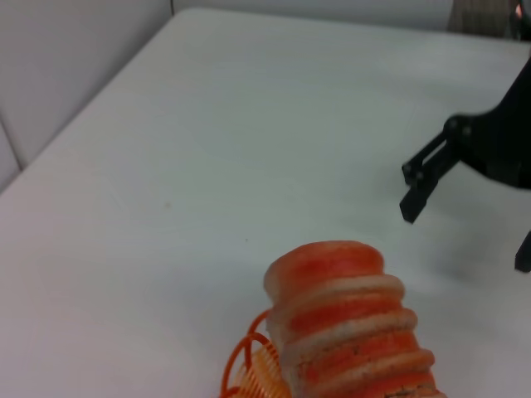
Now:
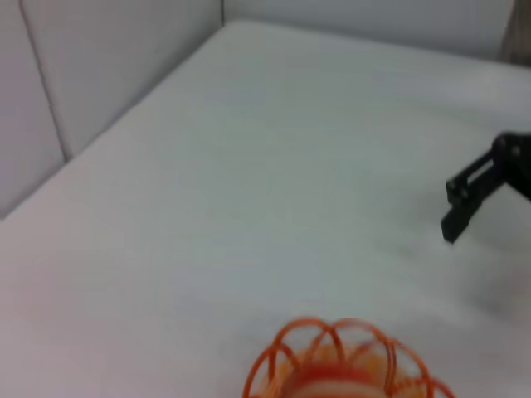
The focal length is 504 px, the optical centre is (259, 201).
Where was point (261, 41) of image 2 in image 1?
[213, 31]
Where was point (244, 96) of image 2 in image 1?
[199, 90]
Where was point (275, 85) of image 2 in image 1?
[230, 77]
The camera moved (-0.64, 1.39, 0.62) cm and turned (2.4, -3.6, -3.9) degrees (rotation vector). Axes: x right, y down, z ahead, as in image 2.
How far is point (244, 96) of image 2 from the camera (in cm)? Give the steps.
Same point in image 1: (199, 90)
Lens distortion: small
With the camera's turn undone = (199, 90) rotated by (-2.4, 3.6, 3.9) degrees = (238, 110)
Shift in y = 110 - 96 = 14 px
Pixels from centre = 110 - 201 = -91 px
Depth = (focal length * move down - pixels from centre * move ahead) / shift = (504 * 1.39 - (-91) * 0.62) / 14 = (700.56 - (-56.42)) / 14 = 756.98 / 14 = 54.1 cm
